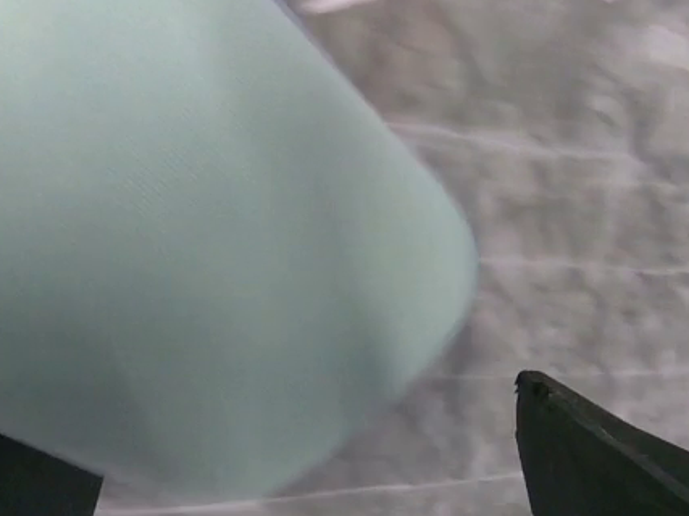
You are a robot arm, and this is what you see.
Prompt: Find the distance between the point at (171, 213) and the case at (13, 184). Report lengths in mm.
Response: About 27 millimetres apart.

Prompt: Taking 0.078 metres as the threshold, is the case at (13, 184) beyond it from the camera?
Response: Yes.

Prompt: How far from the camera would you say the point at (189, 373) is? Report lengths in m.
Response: About 0.144 metres from the camera.

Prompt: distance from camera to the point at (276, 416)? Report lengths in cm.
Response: Depth: 15.8 centimetres.

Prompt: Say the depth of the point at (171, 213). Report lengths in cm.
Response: It's roughly 12.9 centimetres from the lens.

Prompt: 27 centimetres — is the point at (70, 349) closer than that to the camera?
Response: Yes.

